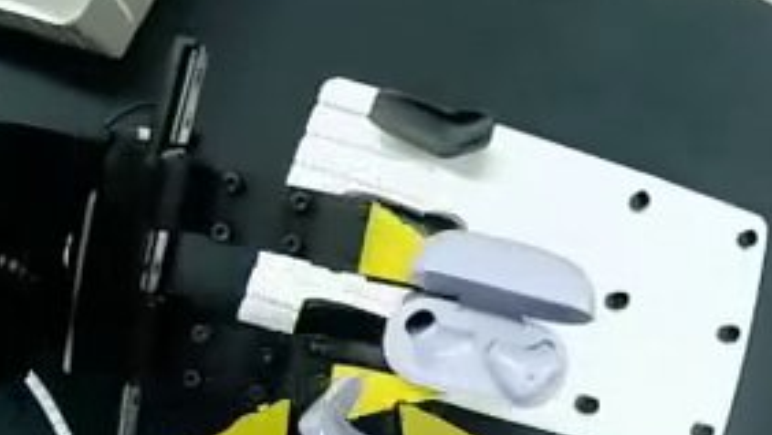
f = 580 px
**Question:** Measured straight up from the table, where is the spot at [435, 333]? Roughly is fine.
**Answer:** Its height is 7 in.

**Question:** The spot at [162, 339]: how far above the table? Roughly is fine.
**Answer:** Its height is 6 in.

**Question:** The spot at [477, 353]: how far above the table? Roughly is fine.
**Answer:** Its height is 7 in.

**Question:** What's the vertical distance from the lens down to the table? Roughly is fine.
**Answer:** The camera is at 13 in.

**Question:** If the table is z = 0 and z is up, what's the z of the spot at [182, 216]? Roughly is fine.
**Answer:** It's 7 in up.

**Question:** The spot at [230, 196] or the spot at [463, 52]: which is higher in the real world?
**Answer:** It's the spot at [230, 196].

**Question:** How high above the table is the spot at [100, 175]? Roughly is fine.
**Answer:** It's 7 in up.

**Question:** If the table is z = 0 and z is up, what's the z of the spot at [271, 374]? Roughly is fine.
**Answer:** It's 6 in up.

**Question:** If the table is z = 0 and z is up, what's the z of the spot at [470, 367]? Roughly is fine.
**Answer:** It's 7 in up.

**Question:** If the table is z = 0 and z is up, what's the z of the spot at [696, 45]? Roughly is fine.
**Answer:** Its height is 0 in.

